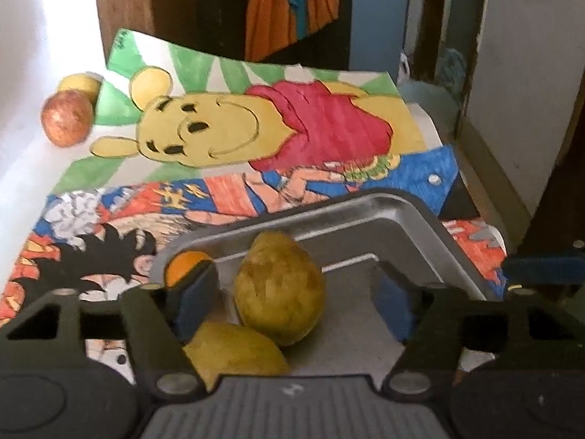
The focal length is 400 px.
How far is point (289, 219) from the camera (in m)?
0.287
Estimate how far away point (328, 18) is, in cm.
120.1
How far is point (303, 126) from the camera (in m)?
0.436
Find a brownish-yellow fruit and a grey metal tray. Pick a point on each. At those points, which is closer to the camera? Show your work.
Brownish-yellow fruit: at (279, 287), depth ≈ 19.8 cm
Grey metal tray: at (354, 231), depth ≈ 28.6 cm
Depths: 19.8 < 28.6
Closer: brownish-yellow fruit
